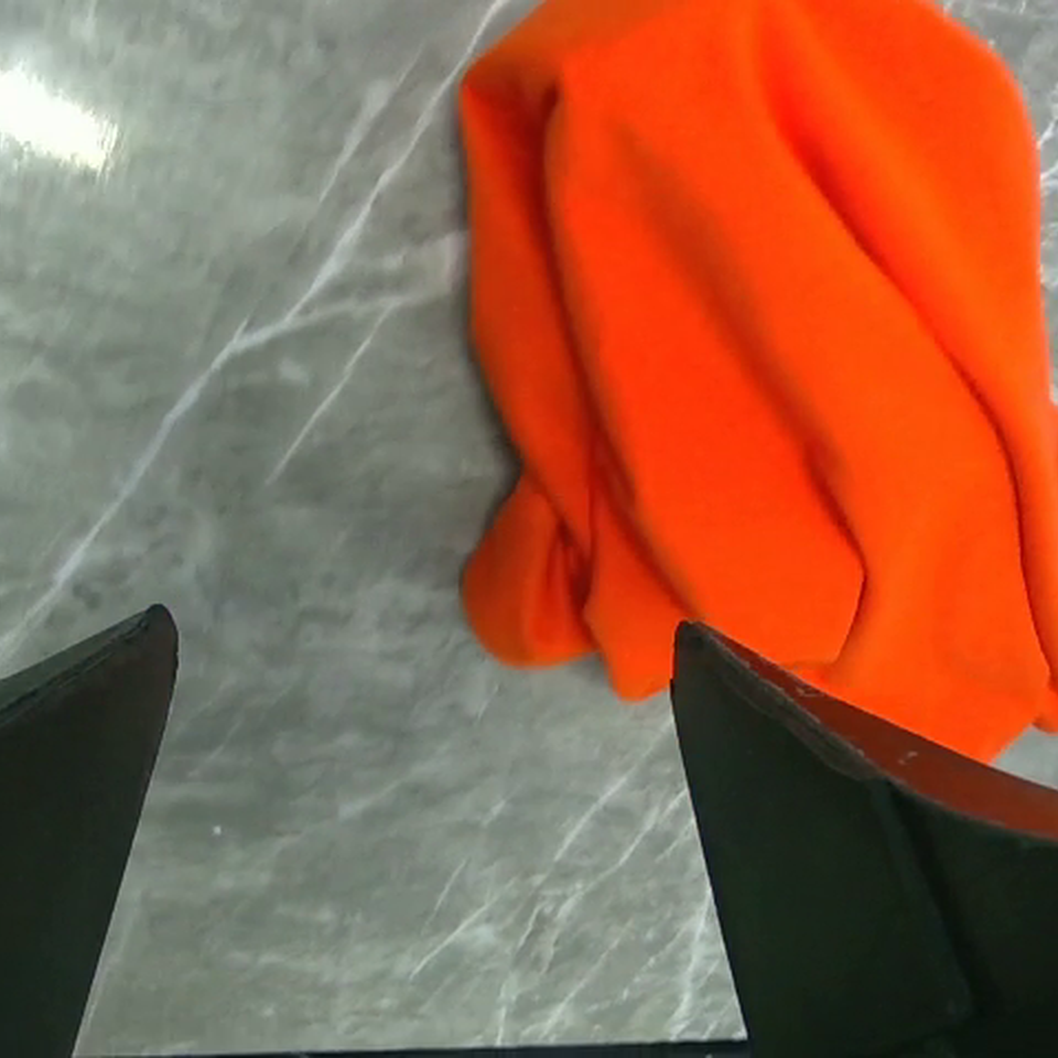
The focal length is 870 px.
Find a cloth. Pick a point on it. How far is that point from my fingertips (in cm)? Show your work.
Where the fingertips would meet: pixel (420, 637), depth ≈ 14.9 cm
Cloth: pixel (759, 320), depth ≈ 20.3 cm
Ahead = object depth − fingertip depth = 20.3 − 14.9 = 5.4 cm
Right of the fingertips ≈ 7.8 cm
Down from the fingertips ≈ -6.8 cm
Total distance = √(ahead² + right² + down²) = √(5.4² + 7.8² + (-6.8)²) = 11.7 cm
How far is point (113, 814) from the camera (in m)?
0.124
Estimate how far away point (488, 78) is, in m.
0.203
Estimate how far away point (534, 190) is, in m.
0.210
